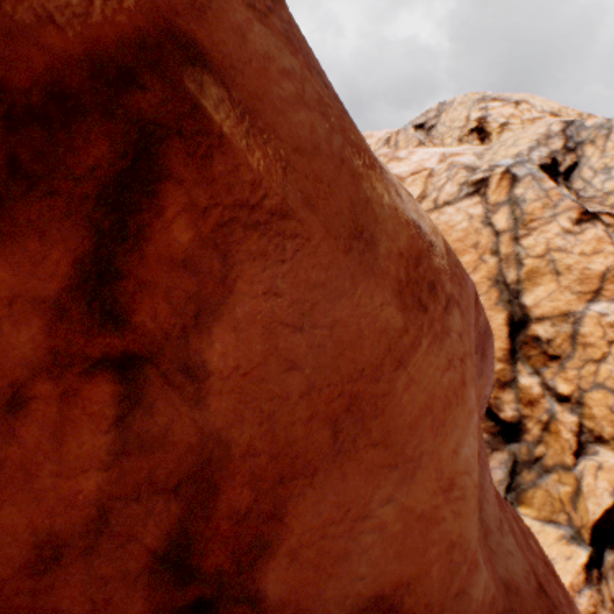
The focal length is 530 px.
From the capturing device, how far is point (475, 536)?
14.2 feet

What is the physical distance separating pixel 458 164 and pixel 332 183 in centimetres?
2420

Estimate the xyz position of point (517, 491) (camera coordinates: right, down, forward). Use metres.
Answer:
(8.49, 7.45, 22.19)

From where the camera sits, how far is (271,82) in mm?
2977

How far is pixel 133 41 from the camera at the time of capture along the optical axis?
2321 millimetres

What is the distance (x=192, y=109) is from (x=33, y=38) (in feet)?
2.39

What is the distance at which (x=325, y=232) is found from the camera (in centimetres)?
304

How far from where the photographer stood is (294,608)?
11.0ft

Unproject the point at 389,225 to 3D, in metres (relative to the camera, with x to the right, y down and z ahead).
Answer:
(0.56, -0.57, 3.66)

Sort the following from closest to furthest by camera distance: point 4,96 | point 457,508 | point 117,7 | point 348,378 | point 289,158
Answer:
1. point 4,96
2. point 117,7
3. point 289,158
4. point 348,378
5. point 457,508

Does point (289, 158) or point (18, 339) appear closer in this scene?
point (18, 339)

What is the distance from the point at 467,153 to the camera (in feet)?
87.7

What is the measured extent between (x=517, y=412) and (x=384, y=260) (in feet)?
67.9

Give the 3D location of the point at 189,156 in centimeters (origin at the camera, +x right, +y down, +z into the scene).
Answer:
(-58, -74, 251)

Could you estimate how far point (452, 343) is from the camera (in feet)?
13.4

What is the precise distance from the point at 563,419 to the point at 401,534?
19701 millimetres

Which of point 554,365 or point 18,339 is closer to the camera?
point 18,339

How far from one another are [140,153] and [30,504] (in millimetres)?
1717

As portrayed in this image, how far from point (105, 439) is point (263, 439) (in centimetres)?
89

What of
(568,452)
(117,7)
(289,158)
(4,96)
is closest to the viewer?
(4,96)

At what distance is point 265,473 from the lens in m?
3.08

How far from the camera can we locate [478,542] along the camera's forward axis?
4748mm

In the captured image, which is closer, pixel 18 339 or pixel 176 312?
pixel 18 339
